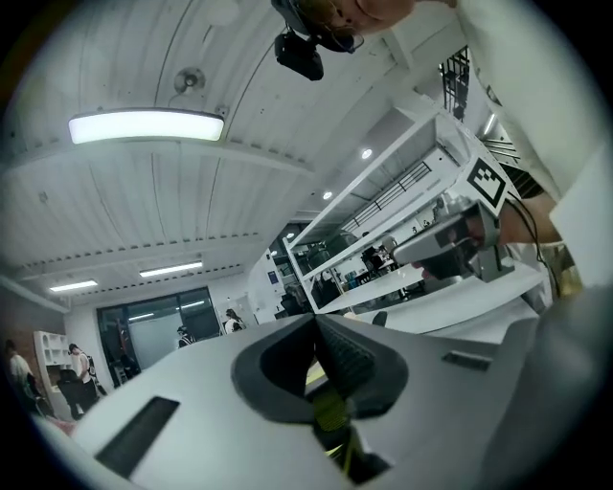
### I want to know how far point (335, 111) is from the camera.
That's 1436 mm.

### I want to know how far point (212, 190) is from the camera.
That's 1650 mm.

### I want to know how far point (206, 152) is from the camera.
That's 1023 mm.

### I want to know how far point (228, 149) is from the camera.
That's 1167 mm.

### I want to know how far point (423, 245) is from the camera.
That's 175 mm.

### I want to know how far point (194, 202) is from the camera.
That's 1618 mm.

